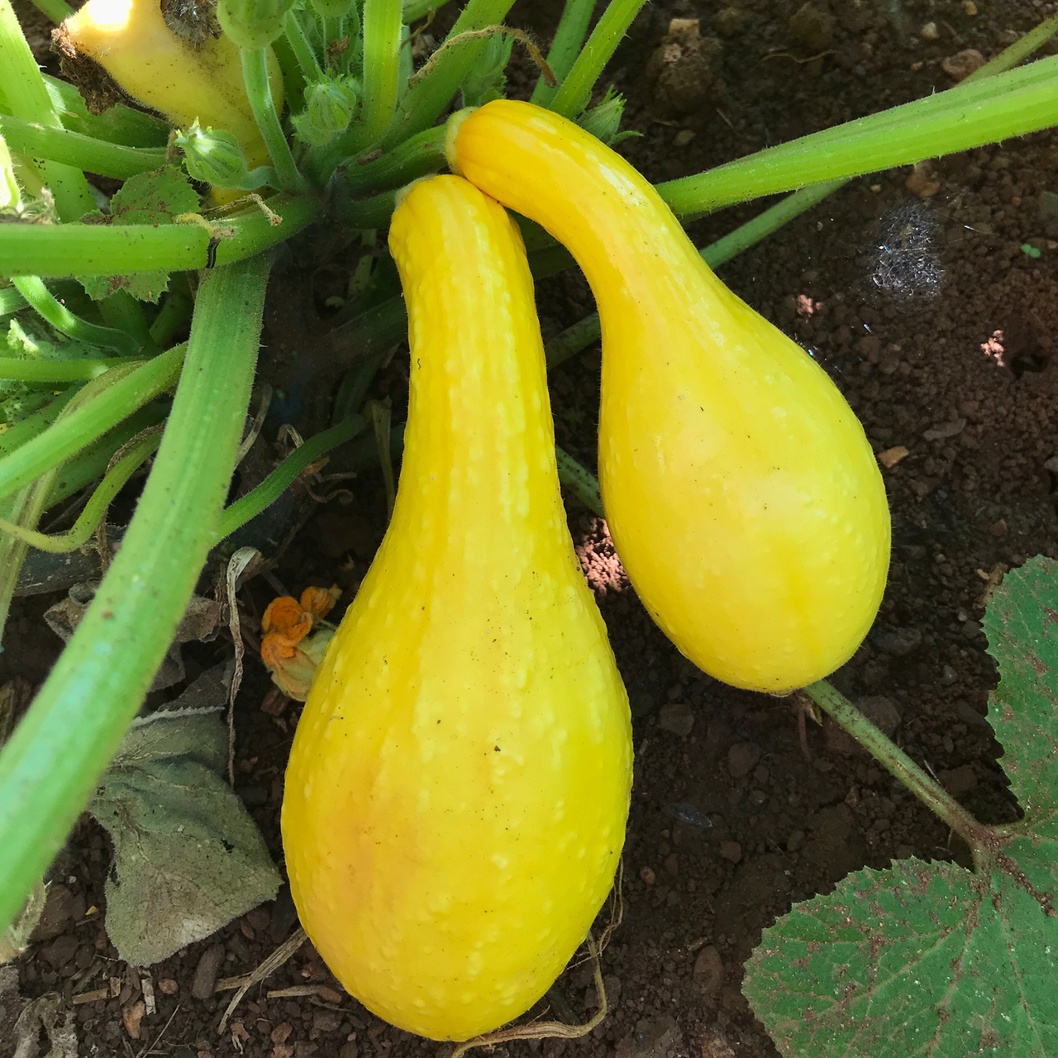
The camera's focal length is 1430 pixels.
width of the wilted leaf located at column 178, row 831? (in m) I'd put it at 0.05 metres.
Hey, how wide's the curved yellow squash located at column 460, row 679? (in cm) I'd say 7 centimetres.
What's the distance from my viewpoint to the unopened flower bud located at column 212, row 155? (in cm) Depth: 34 centimetres.
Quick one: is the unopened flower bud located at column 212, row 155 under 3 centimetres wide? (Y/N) Y
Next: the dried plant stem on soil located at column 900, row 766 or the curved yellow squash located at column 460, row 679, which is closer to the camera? The curved yellow squash sits closer.
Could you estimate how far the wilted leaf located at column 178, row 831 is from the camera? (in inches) It's roughly 16 inches from the lens.
